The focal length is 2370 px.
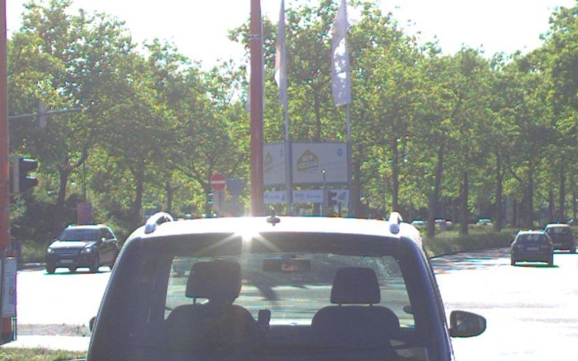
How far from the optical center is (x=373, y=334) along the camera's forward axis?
9405mm

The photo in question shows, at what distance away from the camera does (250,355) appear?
1111 centimetres

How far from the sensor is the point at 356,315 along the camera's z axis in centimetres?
946

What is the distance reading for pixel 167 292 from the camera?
448 inches

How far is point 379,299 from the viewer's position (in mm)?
11236

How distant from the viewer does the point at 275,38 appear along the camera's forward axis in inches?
3012

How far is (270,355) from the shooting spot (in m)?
9.37
